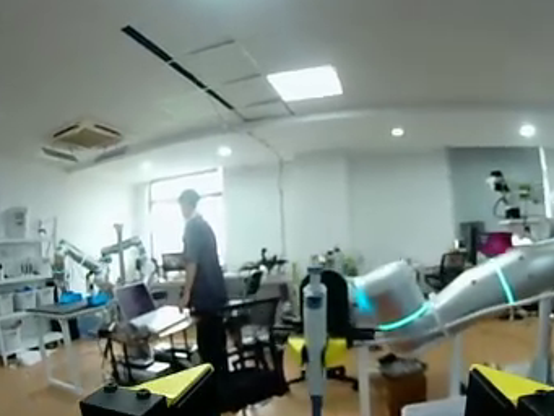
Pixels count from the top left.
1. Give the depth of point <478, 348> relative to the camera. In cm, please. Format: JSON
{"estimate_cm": 279.6}
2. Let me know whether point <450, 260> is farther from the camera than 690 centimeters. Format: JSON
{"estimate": false}
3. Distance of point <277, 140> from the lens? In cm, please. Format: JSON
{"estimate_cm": 455.9}
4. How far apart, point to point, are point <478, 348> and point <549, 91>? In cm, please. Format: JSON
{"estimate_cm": 287.9}
